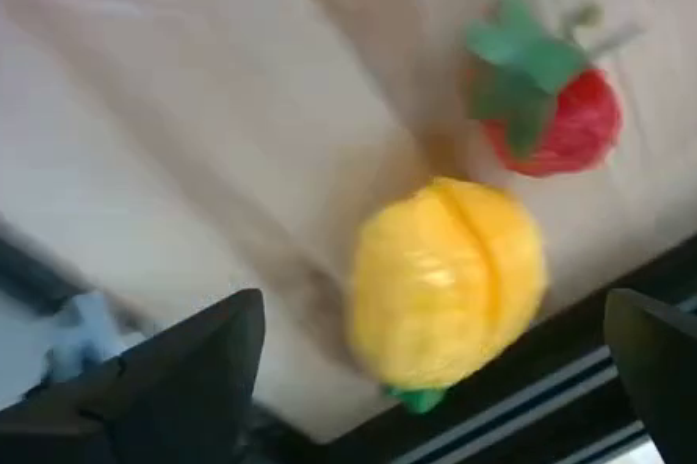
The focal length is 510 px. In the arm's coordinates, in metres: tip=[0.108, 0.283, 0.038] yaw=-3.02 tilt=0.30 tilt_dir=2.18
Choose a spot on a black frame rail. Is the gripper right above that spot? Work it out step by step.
Black frame rail: at (574, 355)
Spot straight below the gripper: (442, 280)
Offset right in the image: about 0.051 m
Offset up in the image: about -0.058 m
Image right, in the arm's axes = (cos(yaw), sin(yaw)) = (cos(-3.02), sin(-3.02)) = (-0.993, -0.121)
Image up, in the arm's axes = (-sin(yaw), cos(yaw)) = (0.121, -0.993)
Move = offset right * image right + offset up * image up = 0.051 * (-0.993, -0.121) + (-0.058) * (0.121, -0.993) = (-0.058, 0.051) m
New position = tip + move = (0.108, 0.283) + (-0.058, 0.051) = (0.050, 0.334) m
Length of the move = sqrt((-0.058)^2 + 0.051^2) = 0.077 m
Lined up (within 0.02 m)? 0.077 >= 0.02, so no
